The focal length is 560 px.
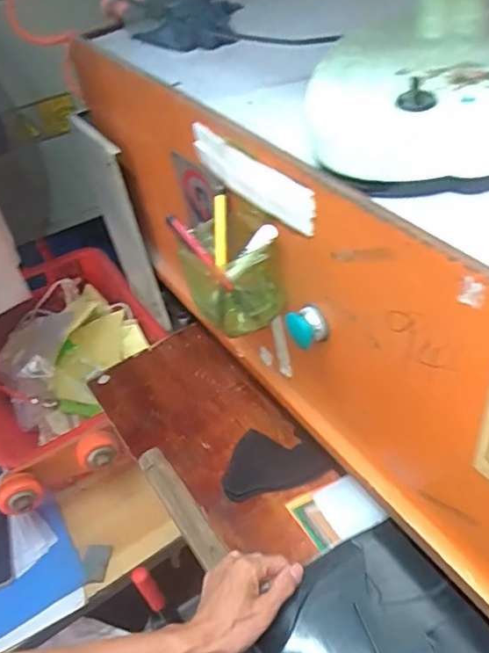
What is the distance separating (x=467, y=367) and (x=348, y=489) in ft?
1.026

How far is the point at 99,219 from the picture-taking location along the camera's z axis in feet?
5.109

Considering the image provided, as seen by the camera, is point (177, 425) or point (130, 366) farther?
point (130, 366)

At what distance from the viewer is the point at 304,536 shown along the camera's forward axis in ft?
2.105

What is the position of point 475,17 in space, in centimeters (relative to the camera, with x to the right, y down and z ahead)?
(18.0, -23.7, 45.5)

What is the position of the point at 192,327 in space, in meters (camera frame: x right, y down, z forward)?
(-0.088, 0.005, 0.981)

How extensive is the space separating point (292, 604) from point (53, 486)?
2.059 ft

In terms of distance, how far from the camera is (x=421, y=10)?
19.17 inches

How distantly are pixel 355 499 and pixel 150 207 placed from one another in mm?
731

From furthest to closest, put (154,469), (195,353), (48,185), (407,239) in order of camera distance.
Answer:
(48,185)
(195,353)
(154,469)
(407,239)

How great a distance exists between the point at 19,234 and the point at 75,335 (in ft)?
1.375

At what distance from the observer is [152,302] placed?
102.4cm

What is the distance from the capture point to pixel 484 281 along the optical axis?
0.318 m

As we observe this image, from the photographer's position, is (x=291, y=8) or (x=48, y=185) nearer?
(x=291, y=8)

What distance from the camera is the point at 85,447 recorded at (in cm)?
85.7

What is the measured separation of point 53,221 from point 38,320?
358 mm

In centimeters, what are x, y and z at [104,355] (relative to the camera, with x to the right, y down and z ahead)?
(-28.6, 6.4, 117.1)

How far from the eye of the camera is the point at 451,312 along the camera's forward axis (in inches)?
14.10

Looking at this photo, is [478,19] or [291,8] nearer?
[478,19]

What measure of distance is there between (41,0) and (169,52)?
2.204ft

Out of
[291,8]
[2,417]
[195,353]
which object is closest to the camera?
[291,8]

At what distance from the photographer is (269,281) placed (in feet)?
1.907

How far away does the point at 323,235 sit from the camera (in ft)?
1.492
